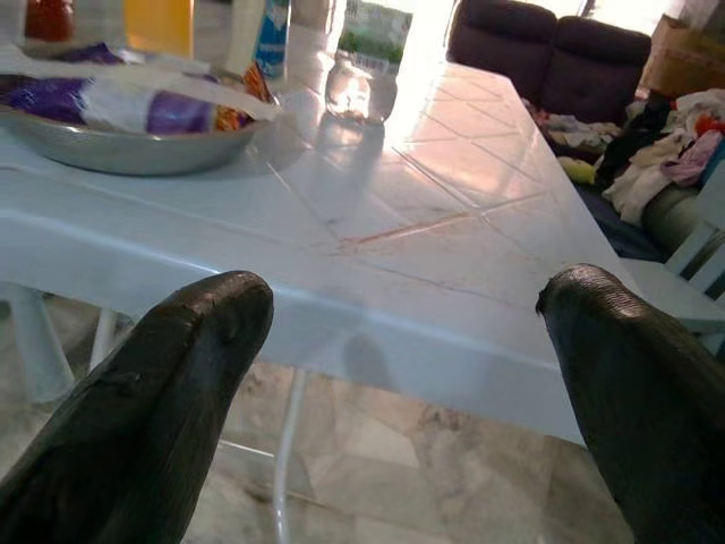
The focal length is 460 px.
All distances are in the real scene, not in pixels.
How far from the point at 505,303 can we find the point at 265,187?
14.4 cm

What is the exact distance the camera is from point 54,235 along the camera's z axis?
190 millimetres

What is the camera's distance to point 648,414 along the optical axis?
2.66 inches

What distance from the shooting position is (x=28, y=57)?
254mm

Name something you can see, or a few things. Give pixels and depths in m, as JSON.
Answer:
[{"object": "bowl", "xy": [145, 152], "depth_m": 0.227}]

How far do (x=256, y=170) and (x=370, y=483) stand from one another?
2.802 ft

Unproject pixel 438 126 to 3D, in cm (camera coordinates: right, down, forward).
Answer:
(7.6, -14.0, 46.5)

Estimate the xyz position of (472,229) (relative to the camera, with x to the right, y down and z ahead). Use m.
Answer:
(0.068, -0.023, 0.288)

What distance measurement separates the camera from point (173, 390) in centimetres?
6.1

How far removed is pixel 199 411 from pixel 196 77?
9.54 inches

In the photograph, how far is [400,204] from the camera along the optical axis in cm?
29.3

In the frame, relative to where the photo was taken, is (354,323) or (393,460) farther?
(393,460)

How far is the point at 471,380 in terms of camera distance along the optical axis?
0.631ft

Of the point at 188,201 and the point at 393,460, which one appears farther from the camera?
the point at 393,460

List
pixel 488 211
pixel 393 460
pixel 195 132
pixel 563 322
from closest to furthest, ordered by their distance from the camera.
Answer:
pixel 563 322
pixel 195 132
pixel 488 211
pixel 393 460

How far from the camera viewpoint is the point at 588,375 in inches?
3.25

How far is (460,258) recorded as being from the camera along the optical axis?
251 mm

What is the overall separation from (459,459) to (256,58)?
96.0cm
